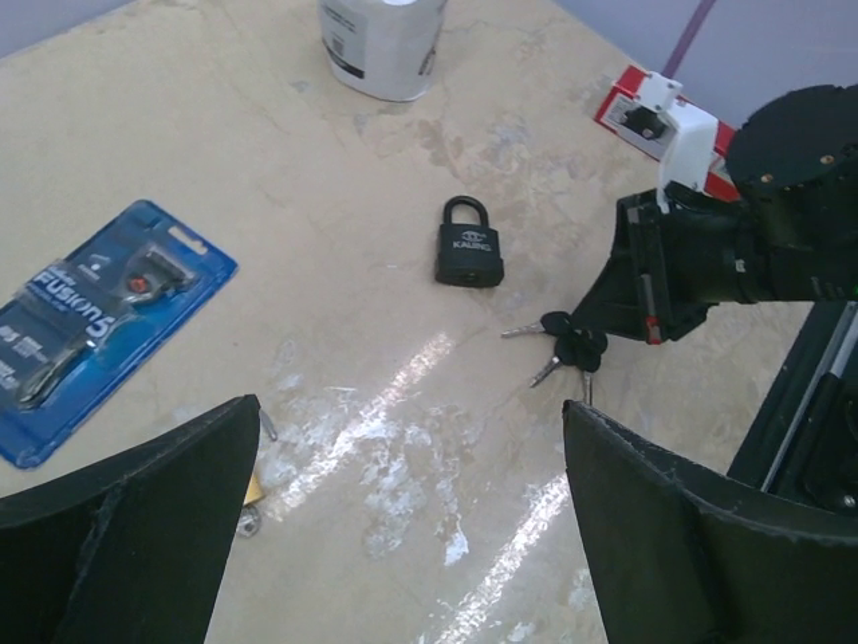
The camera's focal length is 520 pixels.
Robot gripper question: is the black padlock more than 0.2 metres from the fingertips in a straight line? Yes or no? yes
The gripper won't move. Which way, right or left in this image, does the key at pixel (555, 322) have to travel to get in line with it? left
